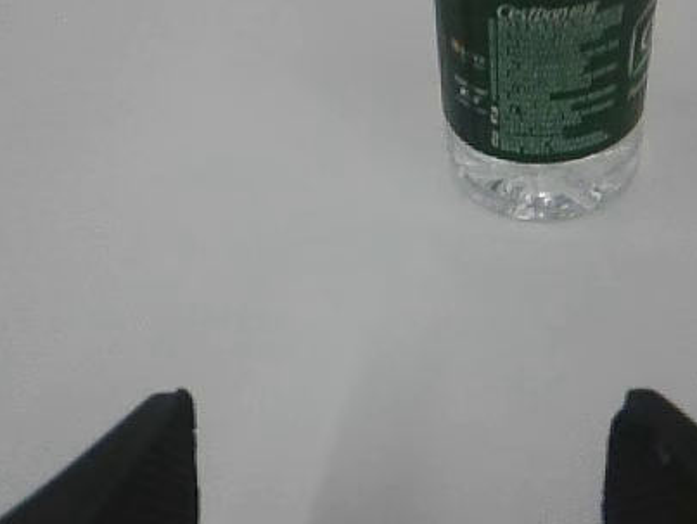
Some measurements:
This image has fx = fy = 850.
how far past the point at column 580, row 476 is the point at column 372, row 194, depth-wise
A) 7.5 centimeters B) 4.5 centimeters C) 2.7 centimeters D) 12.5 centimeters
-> A)
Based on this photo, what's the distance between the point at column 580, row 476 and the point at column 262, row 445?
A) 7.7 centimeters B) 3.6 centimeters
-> A)
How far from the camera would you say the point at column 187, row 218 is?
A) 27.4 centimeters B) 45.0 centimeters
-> A)
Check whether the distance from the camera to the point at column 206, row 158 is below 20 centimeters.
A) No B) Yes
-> A)
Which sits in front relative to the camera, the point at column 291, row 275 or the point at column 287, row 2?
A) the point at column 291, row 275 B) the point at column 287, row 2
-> A)
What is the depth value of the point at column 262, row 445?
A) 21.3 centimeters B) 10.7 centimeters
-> A)
